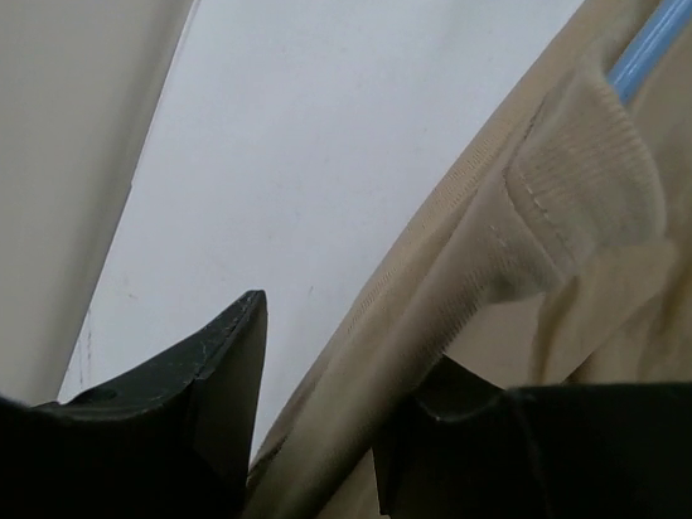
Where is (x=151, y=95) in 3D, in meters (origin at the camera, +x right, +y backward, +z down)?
(-0.220, -0.548, -0.187)

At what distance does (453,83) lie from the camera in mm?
361

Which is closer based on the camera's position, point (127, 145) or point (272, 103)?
point (272, 103)

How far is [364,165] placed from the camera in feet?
1.284

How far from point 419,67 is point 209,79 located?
0.231m

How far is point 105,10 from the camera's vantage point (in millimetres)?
476

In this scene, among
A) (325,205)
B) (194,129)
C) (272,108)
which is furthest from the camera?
(194,129)

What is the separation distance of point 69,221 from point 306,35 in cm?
32.9

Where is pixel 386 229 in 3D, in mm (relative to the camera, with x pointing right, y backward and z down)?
(30, -376, -22)

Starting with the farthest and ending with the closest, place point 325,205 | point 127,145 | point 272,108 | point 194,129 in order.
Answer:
point 127,145, point 194,129, point 272,108, point 325,205

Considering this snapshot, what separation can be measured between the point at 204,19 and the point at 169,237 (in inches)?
9.18

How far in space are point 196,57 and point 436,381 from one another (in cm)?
51.5

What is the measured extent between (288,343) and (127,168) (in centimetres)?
30.5

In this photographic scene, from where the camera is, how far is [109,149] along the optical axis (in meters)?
0.539

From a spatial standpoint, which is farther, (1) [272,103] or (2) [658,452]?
(1) [272,103]

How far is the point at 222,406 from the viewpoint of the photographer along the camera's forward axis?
95mm

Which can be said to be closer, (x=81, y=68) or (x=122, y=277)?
(x=81, y=68)

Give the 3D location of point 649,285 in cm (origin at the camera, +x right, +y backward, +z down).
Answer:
(15.0, -24.7, 1.3)

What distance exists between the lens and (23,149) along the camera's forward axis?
465 millimetres

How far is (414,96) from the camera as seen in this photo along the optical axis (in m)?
0.376

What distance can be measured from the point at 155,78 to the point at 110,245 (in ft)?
0.646

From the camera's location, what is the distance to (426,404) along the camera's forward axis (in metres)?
0.071

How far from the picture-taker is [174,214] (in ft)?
1.639
